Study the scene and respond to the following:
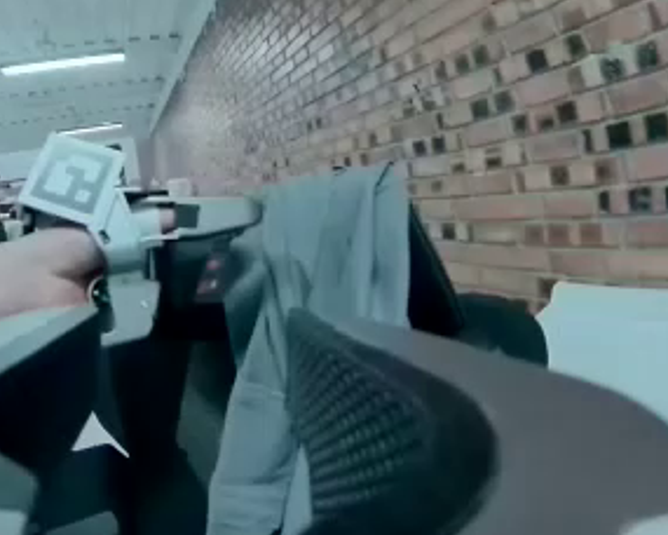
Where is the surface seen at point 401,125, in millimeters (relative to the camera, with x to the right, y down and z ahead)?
(229, -418, 1085)

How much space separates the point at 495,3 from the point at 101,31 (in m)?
3.638

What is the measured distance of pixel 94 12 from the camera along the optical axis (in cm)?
207.3

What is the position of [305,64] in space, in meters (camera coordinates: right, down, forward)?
(-0.072, -0.843, 1.360)

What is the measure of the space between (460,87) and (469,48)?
10.4cm

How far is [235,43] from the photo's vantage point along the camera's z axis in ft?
6.074

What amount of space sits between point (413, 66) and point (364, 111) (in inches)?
10.50

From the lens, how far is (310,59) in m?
1.320

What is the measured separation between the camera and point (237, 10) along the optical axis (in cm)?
169.0

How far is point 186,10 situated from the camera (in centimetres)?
257.2

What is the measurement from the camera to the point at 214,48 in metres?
2.152

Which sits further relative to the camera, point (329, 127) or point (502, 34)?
point (329, 127)

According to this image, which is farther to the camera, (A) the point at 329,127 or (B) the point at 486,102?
(A) the point at 329,127

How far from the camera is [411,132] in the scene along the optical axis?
1.062m

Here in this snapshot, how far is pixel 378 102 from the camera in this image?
3.682ft

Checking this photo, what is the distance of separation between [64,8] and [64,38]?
0.676m
